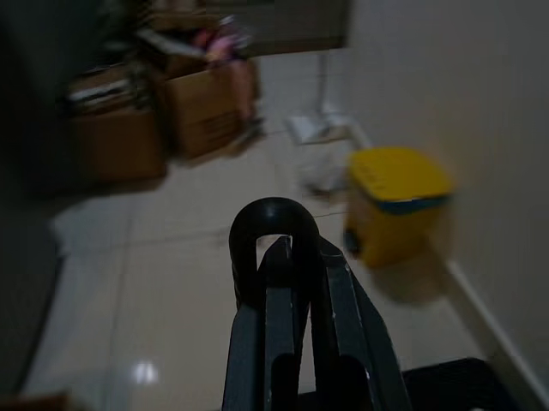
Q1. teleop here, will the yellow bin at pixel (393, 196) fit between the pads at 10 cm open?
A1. No

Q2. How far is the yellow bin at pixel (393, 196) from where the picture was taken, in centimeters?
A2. I'd estimate 80.9 cm.

